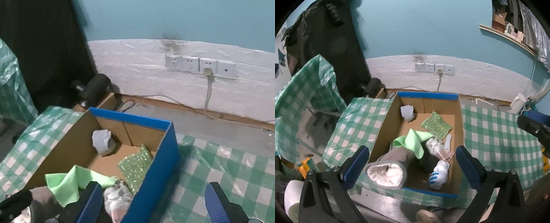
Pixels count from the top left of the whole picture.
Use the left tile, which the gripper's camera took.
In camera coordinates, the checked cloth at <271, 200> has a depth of 0.290 m.
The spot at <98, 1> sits 0.879 m from the camera.
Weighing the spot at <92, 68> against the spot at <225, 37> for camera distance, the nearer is the spot at <225, 37>.
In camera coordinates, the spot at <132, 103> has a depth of 1.218 m.
